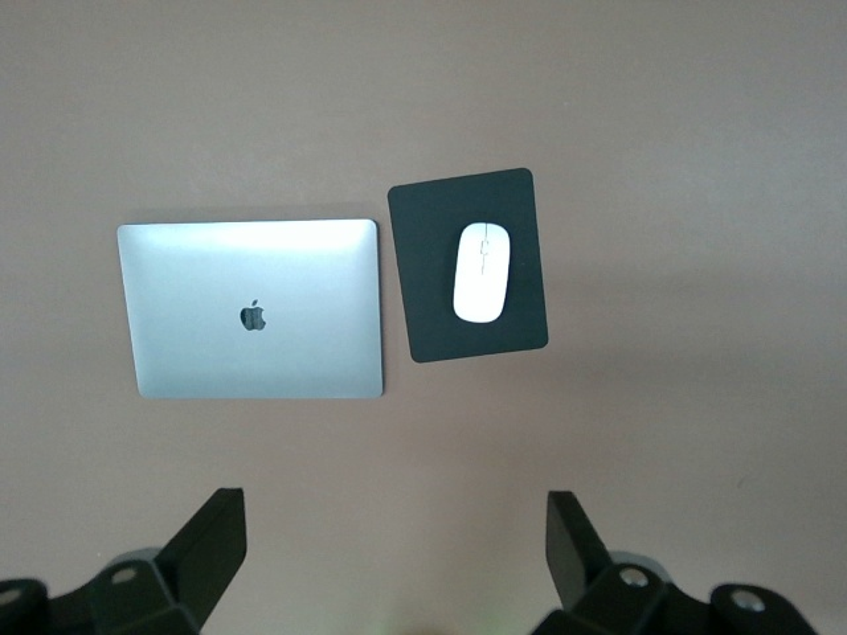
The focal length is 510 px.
Q: If a lidar swept both from the same distance, which of the white mouse or the silver laptop would it hit with more beams?
A: the silver laptop
Q: Is pulling the silver laptop to the right in the photo a way to move it away from the white mouse?
A: no
Q: If this photo were printed across a two-page spread, which page would the silver laptop be on, left or right?
A: left
Q: Which of the white mouse or the silver laptop could be photographed in full against the smaller backdrop?
A: the white mouse
